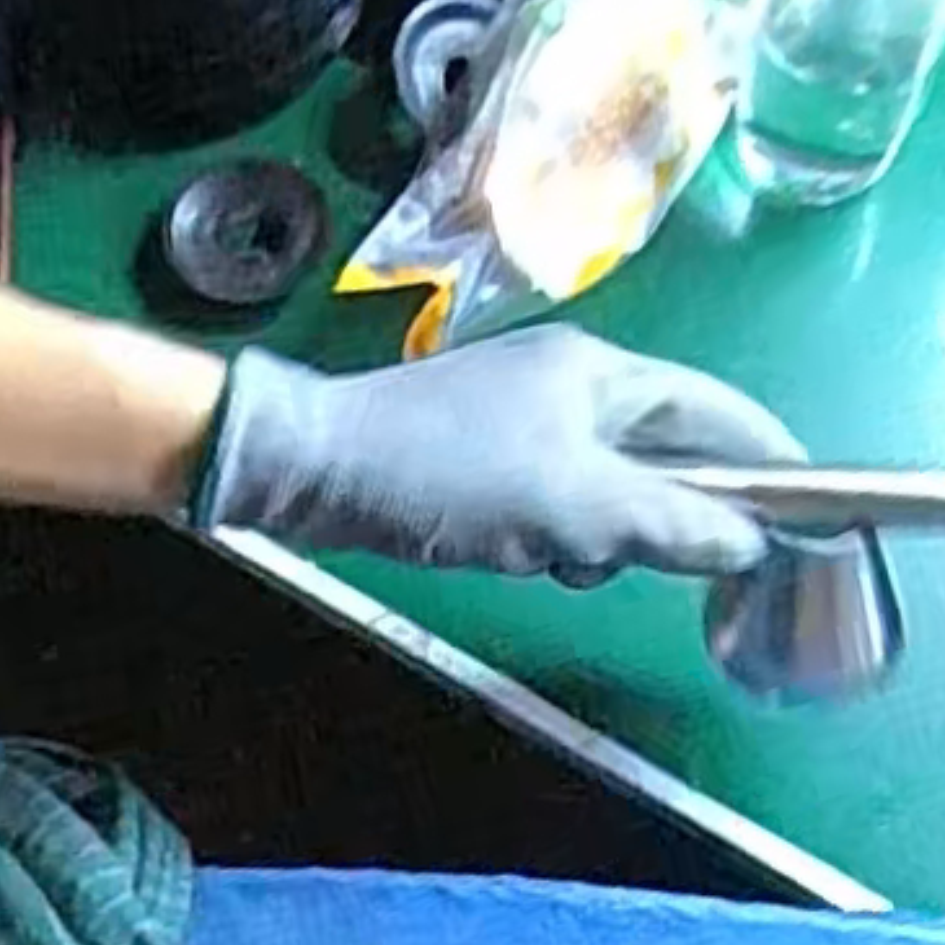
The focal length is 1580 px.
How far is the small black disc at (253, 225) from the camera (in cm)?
59.6
